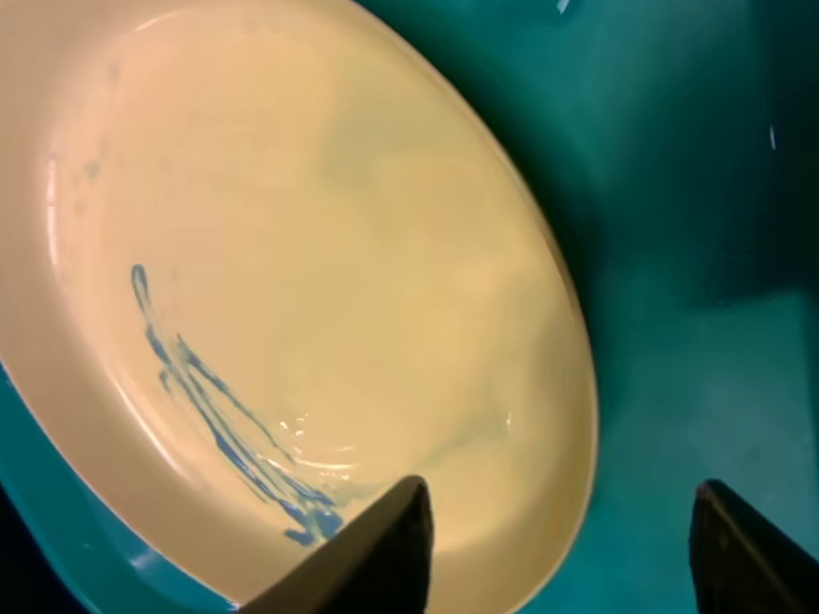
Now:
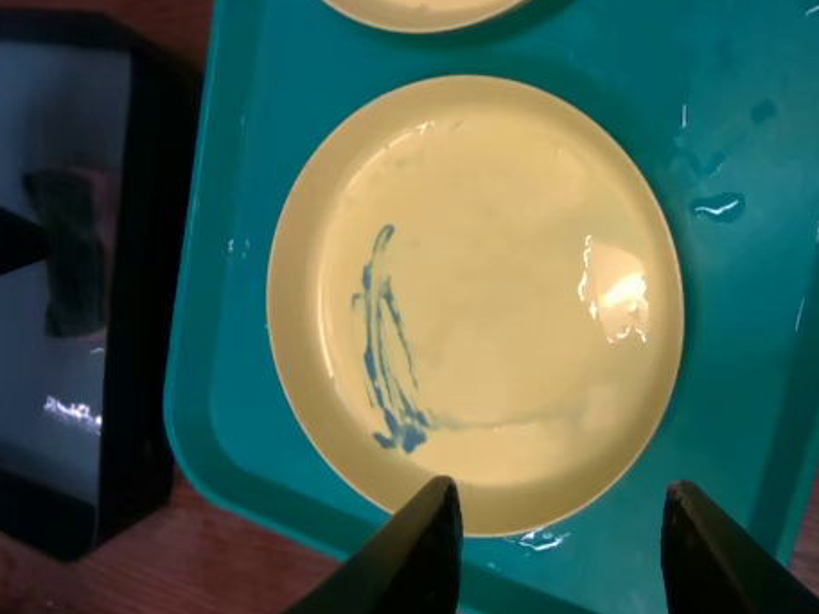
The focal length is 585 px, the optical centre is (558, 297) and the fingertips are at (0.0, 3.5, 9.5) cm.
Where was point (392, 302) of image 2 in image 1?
[202, 366]
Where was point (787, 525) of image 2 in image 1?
out of view
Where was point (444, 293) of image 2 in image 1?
[251, 328]
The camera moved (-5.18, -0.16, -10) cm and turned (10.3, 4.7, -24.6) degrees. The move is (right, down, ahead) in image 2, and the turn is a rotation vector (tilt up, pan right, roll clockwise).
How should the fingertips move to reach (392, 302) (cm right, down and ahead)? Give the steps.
Same point in image 1: (202, 366)
Lens distortion: small
Without the rotation = (202, 366) rotated by (-10.3, -4.7, 24.6) degrees = (109, 300)
Disparity in x = 109 - 392 = -283 px
Pixels from centre = 109 - 558 = -449 px
Depth = (focal length * move right - pixels from centre * move ahead) / disparity = (585 * (-5.18) - (-449) * (-10)) / (-283) = (-3030.3 - 4490) / (-283) = -7520.3 / (-283) = 26.6 cm
Right of the camera = (x - centre x) * depth / focal length = (392 - 558) * 26.6 / 585 = -7.5 cm
Down from the camera = (y - centre y) * depth / focal length = (302 - 297) * 26.6 / 585 = 0.2 cm
Offset = (right, down, depth) - fingertips = (-7.5, 0.2, 26.6) - (0.0, 3.5, 9.5) = (-7.5, -3.3, 17.1) cm
Between the fingers? no
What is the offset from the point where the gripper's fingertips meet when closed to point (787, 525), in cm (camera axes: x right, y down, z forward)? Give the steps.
Same point in image 1: out of view, so can't triangulate
Depth: about 20.8 cm
Right of the camera = (x - centre x) * depth / focal length = (787 - 558) * 20.8 / 585 = 8.1 cm
Down from the camera = (y - centre y) * depth / focal length = (525 - 297) * 20.8 / 585 = 8.1 cm
Offset = (right, down, depth) - fingertips = (8.1, 8.1, 20.8) - (0.0, 3.5, 9.5) = (8.1, 4.6, 11.3) cm
Between the fingers? no
